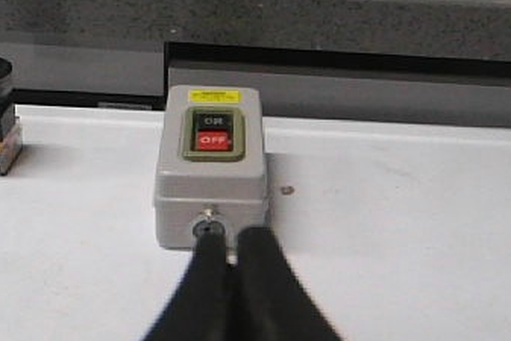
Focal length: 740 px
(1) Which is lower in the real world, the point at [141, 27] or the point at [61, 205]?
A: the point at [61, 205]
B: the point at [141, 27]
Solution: A
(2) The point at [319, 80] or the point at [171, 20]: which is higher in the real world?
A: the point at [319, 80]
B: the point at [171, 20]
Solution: B
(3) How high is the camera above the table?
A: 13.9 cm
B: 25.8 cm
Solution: B
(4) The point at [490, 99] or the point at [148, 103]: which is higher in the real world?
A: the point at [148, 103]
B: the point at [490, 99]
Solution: B
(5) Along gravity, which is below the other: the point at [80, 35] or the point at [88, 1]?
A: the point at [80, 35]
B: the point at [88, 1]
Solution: A
